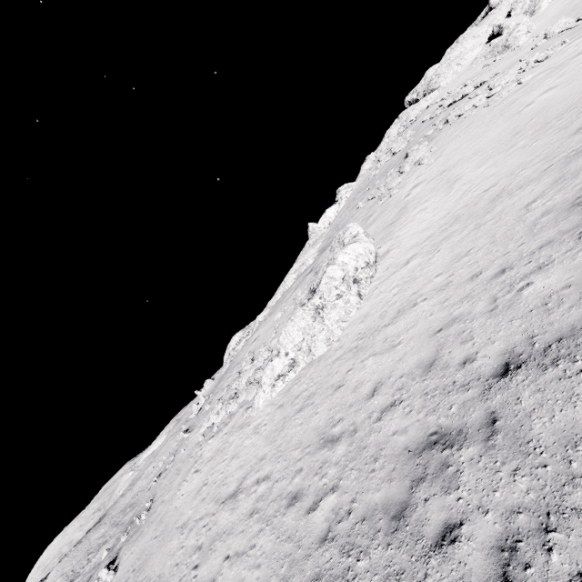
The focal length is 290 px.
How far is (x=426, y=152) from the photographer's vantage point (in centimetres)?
2597

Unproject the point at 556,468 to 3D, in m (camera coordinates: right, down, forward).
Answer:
(4.13, 2.76, 4.52)

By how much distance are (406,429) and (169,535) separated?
43.9 feet

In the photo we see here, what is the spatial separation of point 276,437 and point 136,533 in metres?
13.1

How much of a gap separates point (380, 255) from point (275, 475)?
13.6 meters

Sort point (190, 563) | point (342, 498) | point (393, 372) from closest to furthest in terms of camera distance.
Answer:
point (342, 498) < point (393, 372) < point (190, 563)

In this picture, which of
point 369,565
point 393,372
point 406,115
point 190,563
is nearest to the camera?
point 369,565

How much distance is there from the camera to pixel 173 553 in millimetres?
12312

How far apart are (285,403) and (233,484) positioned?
403cm

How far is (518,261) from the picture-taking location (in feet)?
30.5

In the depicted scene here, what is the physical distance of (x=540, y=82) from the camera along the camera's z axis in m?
20.5

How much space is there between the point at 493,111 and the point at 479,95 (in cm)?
602

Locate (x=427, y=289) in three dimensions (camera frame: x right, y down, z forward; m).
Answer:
(5.76, -0.06, 12.24)

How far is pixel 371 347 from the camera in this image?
12164 mm

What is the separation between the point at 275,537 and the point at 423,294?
9989 mm

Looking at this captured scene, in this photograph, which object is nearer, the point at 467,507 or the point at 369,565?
the point at 467,507

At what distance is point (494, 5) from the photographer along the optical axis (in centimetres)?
6812

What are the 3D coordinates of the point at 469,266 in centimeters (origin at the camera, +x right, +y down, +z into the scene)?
(687, -93, 1119)

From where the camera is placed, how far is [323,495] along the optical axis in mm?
8125

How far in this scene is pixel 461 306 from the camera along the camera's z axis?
9703 millimetres

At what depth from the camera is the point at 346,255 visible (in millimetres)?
16375

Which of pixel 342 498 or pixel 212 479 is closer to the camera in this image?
pixel 342 498

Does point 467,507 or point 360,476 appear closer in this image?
point 467,507
